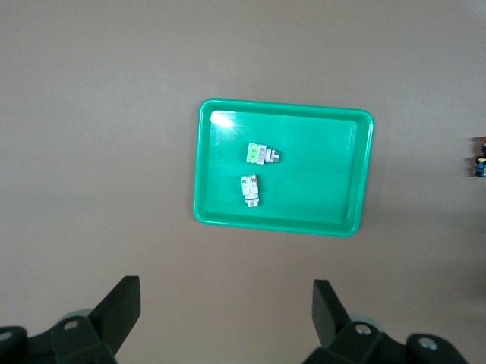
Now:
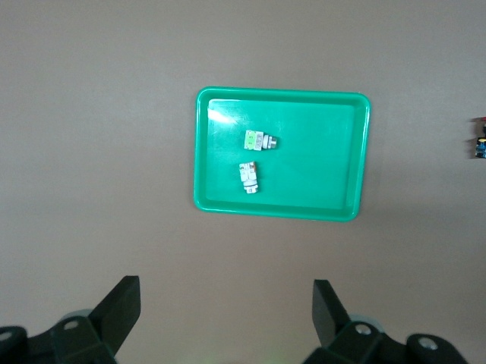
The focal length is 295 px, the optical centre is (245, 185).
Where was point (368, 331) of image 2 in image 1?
on the gripper
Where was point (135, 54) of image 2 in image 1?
[137, 62]
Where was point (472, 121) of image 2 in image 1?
[472, 140]
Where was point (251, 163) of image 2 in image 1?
[253, 176]
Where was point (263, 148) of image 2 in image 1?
[265, 161]
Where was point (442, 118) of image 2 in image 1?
[442, 136]
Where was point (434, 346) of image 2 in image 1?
on the gripper
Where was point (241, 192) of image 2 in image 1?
[241, 205]
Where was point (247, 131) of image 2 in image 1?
[250, 144]
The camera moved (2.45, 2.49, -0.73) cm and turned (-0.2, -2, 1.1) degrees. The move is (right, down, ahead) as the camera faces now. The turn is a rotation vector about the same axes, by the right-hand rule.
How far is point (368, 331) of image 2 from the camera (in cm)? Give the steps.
Match in image 1: it moves with the camera, so can't triangulate
Depth by eye ≈ 10.3 cm
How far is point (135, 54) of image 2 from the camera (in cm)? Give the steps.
Match in image 1: (137, 62)
Lens distortion: small
With the camera's turn undone = (137, 62) rotated by (0.2, 2, -1.1) degrees = (146, 64)
Parallax in x = 146 − 135 = 11 px
Pixels from centre = 146 − 245 = -99 px
Depth = (focal length × move right − pixels from centre × move ahead) / parallax = (295 × 2.45 − (-99) × (-0.73)) / 11 = (722.75 − 72.27) / 11 = 650.48 / 11 = 59.1 cm
